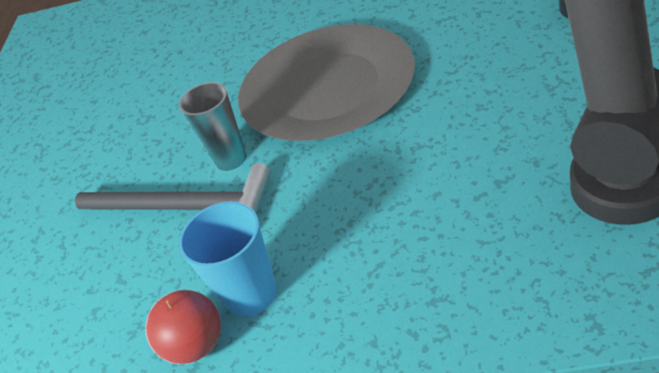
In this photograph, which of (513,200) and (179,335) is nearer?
(179,335)

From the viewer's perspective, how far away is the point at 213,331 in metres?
0.813

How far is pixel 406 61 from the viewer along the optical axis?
1103 millimetres

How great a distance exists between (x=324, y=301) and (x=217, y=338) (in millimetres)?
125

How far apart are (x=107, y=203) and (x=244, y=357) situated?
0.338 metres

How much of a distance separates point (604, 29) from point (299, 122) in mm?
491

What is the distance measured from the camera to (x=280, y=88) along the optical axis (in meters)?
1.150

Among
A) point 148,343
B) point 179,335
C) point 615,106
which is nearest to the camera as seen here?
point 615,106

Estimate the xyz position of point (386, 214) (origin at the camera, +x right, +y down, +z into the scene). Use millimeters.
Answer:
(70, 34, 926)

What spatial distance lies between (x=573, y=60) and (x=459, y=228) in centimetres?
32.8

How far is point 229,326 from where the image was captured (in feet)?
2.835

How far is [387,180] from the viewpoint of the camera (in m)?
0.966

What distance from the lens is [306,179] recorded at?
1004mm

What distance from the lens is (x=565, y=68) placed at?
1.032 meters

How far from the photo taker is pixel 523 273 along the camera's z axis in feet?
2.684

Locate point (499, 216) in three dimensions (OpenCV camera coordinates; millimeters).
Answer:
(198, 35, 881)

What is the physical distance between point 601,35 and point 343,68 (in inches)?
20.04

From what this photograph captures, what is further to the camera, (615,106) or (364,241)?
(364,241)

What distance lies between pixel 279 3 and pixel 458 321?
2.444 ft

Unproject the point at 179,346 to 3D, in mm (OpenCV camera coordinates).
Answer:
(-158, 169, 794)

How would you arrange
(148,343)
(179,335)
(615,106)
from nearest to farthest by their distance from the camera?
(615,106) < (179,335) < (148,343)

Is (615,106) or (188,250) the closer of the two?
(615,106)

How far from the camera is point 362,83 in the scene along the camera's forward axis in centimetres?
111.1
